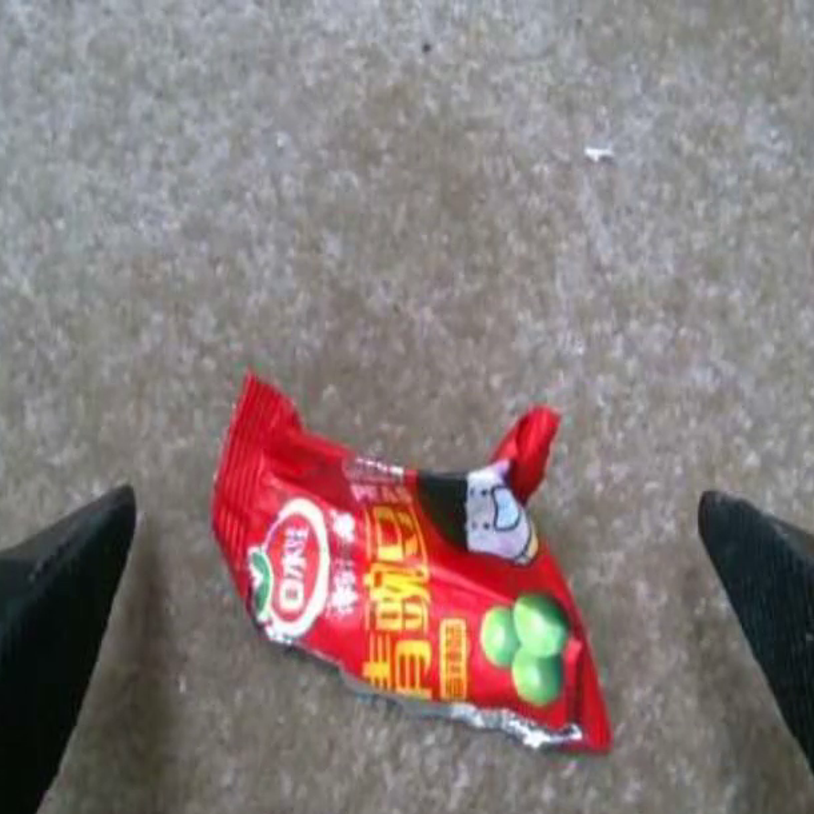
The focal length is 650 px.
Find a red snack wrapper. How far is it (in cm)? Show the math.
Position in the image: (406, 587)
Opposite edges: (217, 543), (566, 581)
Size in the image = √((566 - 217)² + (581 - 543)²) = 351 px
Real size ≈ 6.2 cm
Depth = focal length × real size / size in the image = 650 × 6.2 / 351 = 11.5 cm
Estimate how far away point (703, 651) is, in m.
0.13
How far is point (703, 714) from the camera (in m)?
0.12
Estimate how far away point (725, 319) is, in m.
0.16
